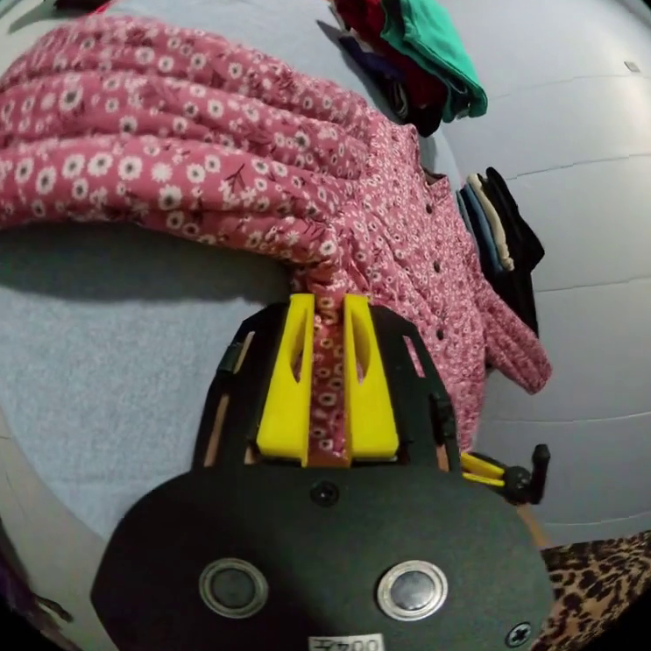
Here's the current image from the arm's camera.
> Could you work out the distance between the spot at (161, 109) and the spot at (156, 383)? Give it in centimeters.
roughly 16.7 cm
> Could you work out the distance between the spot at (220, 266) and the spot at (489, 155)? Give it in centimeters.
roughly 168.6 cm
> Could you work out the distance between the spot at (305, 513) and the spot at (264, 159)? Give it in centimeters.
roughly 17.6 cm
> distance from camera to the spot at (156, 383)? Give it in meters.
Around 0.134 m.
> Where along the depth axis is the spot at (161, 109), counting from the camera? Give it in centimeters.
8.7 cm.
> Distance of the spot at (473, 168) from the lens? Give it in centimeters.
Looks like 113.6 cm.
